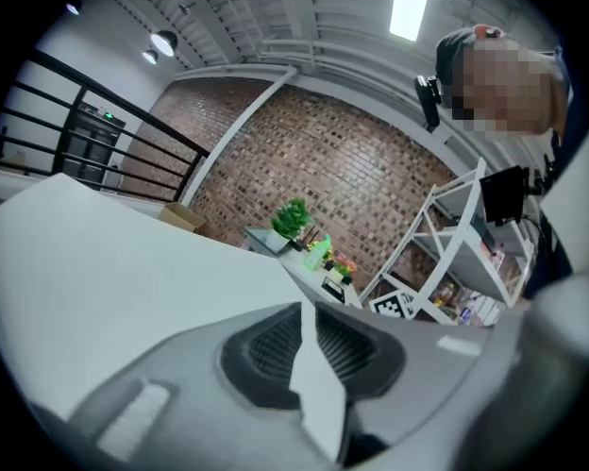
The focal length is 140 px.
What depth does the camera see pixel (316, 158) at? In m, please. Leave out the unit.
1.214

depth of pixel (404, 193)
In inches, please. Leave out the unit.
40.6

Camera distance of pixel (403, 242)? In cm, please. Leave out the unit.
98.3

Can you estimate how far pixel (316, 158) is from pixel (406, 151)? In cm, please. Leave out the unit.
89.2

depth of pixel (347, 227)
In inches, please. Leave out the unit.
45.5

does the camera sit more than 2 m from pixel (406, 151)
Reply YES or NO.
NO

